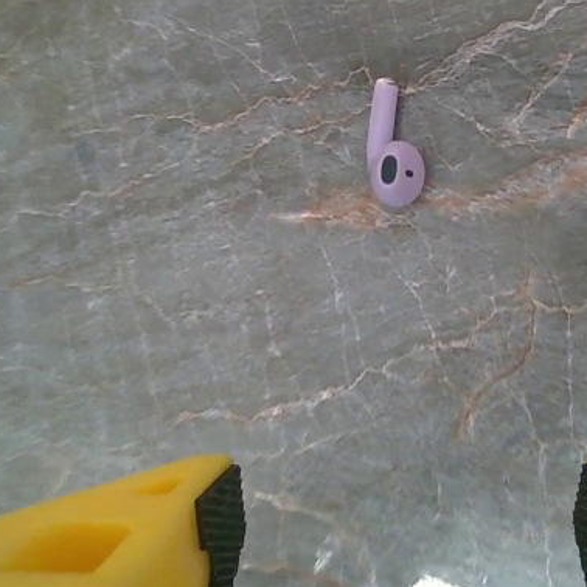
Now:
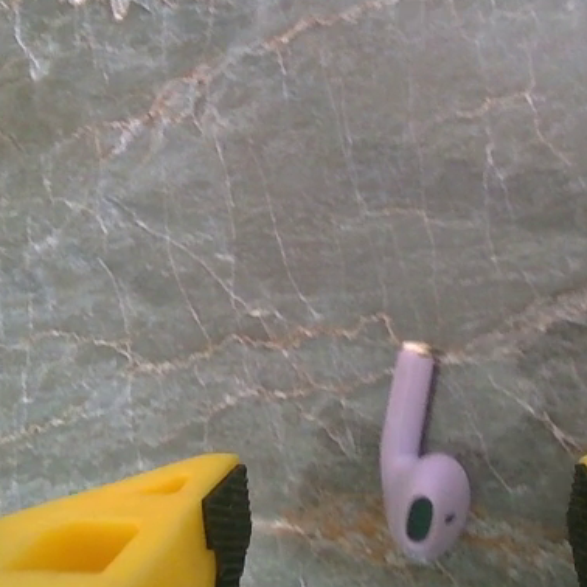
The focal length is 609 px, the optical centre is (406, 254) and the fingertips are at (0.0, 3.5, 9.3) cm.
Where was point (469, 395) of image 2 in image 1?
[422, 112]
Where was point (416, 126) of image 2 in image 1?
out of view
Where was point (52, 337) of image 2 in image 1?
[136, 119]
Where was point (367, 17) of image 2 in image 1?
out of view
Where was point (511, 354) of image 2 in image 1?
[449, 81]
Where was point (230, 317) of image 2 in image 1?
[261, 85]
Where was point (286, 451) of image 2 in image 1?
[306, 167]
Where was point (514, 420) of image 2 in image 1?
[452, 123]
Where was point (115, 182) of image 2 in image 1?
[168, 2]
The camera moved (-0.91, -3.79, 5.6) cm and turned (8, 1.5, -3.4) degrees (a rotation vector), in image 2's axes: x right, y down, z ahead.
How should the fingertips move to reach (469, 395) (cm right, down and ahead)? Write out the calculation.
Match in image 1: (422, 112)
Lens distortion: small
Corrected for the turn = (422, 112) rotated by (-8, -1.5, 3.4) degrees = (412, 200)
Shift in y = 200 - 395 = -195 px
Pixels from centre = 200 - 254 = -54 px
Depth = (focal length × move down - pixels from centre × move ahead) / shift = (609 × (-3.79) - (-54) × 5.6) / (-195) = (-2308.11 - (-302.4)) / (-195) = -2005.71 / (-195) = 10.3 cm
Right of the camera = (x - centre x) × depth / focal length = (469 - 406) × 10.3 / 609 = 1.1 cm
Down from the camera = (y - centre y) × depth / focal length = (395 - 254) × 10.3 / 609 = 2.4 cm
From the fingertips = (right, down, depth) - fingertips = (1.1, 2.4, 10.3) - (0.0, 3.5, 9.3) = (1.1, -1.1, 1.0) cm
Between the fingers? maybe
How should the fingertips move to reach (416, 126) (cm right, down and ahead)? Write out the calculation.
Match in image 1: out of view, so can't triangulate
Estimated depth ≈ 11.2 cm
Right of the camera = (x - centre x) × depth / focal length = (416 - 406) × 11.2 / 609 = 0.2 cm
Down from the camera = (y - centre y) × depth / focal length = (126 - 254) × 11.2 / 609 = -2.4 cm
From the fingertips = (right, down, depth) - fingertips = (0.2, -2.4, 11.2) - (0.0, 3.5, 9.3) = (0.2, -5.9, 1.9) cm
Between the fingers? no
